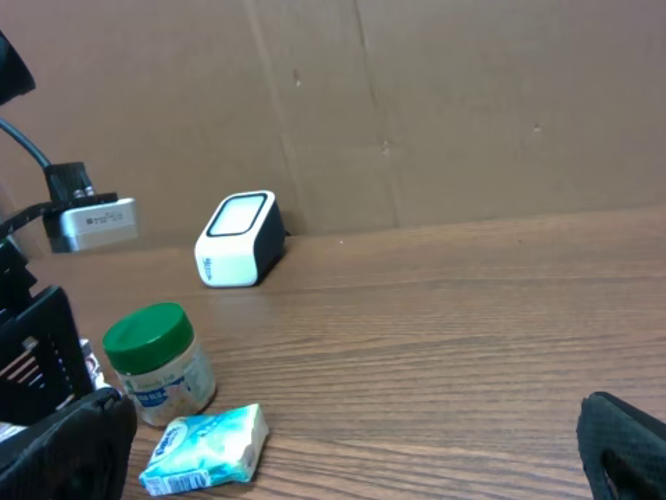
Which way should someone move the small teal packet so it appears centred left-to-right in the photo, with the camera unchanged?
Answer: right
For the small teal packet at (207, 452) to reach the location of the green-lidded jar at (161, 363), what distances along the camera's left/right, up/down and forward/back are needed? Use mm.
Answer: left 52, then up 48, then forward 47
